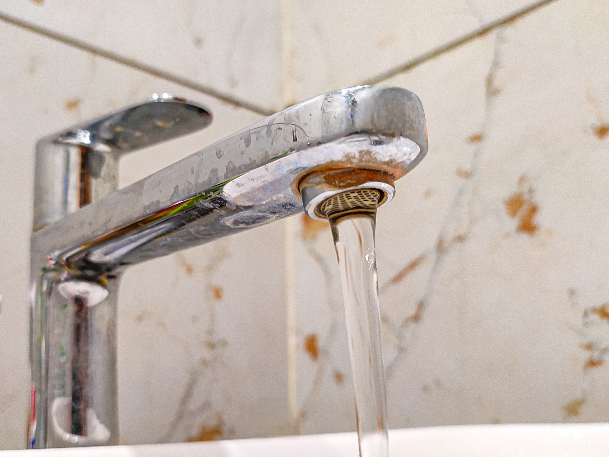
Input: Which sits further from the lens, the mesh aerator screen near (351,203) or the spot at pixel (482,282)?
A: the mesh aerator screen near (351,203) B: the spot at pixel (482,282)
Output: B
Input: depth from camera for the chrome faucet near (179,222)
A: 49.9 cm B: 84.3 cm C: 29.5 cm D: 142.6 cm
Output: C
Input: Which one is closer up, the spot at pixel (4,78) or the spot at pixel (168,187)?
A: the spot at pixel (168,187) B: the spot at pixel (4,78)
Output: A
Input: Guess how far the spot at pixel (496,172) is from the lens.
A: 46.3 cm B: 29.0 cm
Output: A
